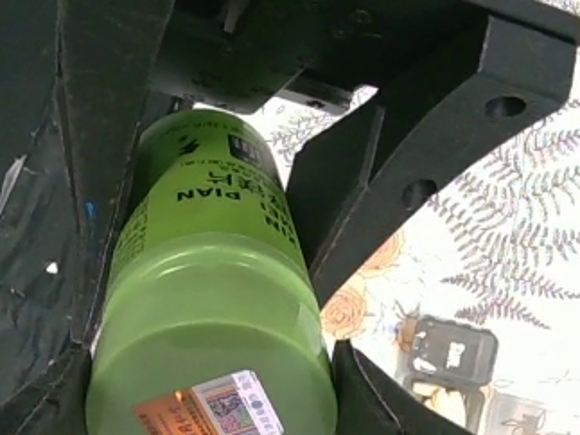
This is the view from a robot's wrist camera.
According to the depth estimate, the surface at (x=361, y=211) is 0.17 metres from the camera.
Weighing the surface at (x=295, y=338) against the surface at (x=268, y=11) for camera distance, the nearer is the surface at (x=295, y=338).
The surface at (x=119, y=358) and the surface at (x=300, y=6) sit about 0.08 metres from each other.
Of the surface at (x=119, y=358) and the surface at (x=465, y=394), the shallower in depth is the surface at (x=119, y=358).
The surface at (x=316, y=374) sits 0.13 metres from the camera.
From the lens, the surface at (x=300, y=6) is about 0.15 metres away.
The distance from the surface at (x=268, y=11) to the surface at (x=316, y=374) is 0.08 metres.
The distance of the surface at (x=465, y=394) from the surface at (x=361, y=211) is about 0.21 metres.
